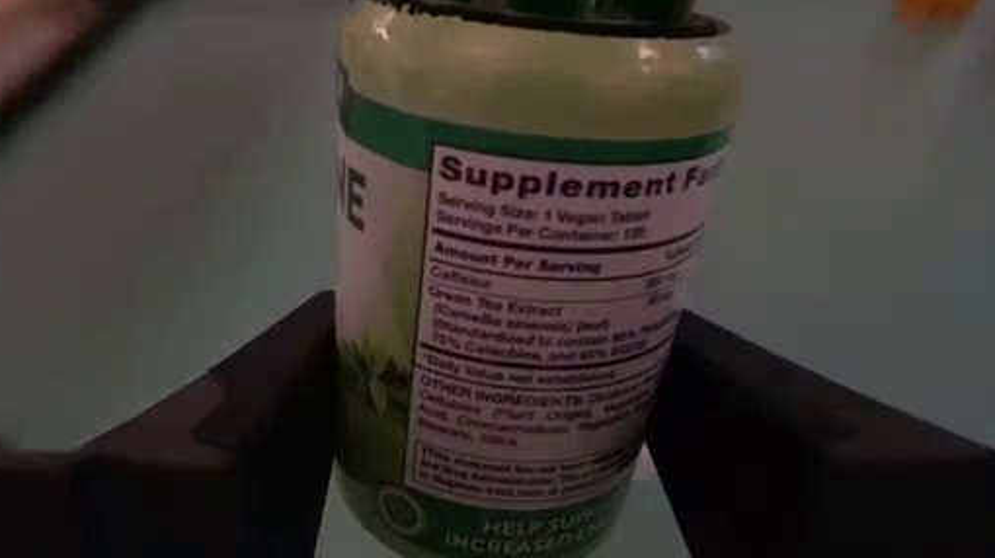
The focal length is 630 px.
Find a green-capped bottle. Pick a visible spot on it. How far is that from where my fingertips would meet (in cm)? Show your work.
Where the fingertips would meet: pixel (487, 323), depth ≈ 11.0 cm
Green-capped bottle: pixel (543, 73), depth ≈ 5.9 cm
Forward = object depth - fingertip depth = 5.9 - 11.0 = -5.1 cm
Right of the fingertips ≈ 0.1 cm
Down from the fingertips ≈ -3.2 cm
Straight-line distance = √(forward² + right² + down²) = √((-5.1)² + 0.1² + (-3.2)²) = 6.0 cm
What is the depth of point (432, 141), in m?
0.063
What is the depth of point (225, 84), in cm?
45.1
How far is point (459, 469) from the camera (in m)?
0.077
